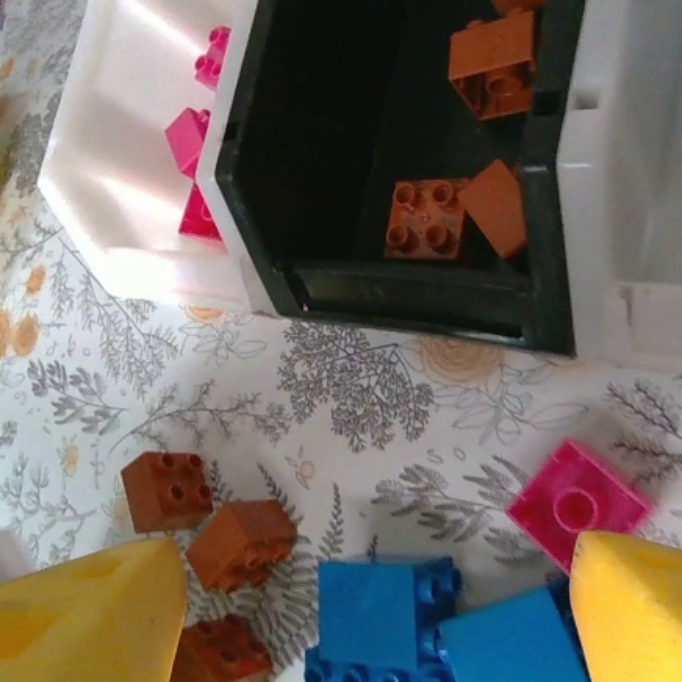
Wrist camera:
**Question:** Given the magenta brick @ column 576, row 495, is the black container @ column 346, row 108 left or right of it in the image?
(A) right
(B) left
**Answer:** (B) left

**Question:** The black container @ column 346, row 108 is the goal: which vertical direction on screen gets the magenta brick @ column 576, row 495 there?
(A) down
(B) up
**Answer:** (B) up

